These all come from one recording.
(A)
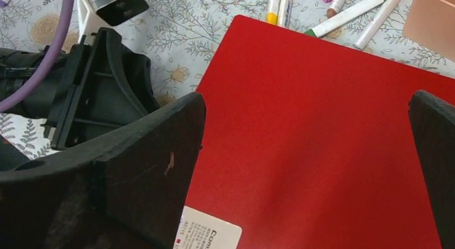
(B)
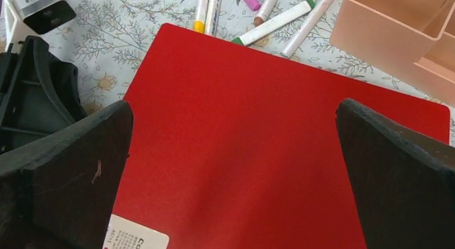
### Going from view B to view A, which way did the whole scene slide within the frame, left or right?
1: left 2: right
2

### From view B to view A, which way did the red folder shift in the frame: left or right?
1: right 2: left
1

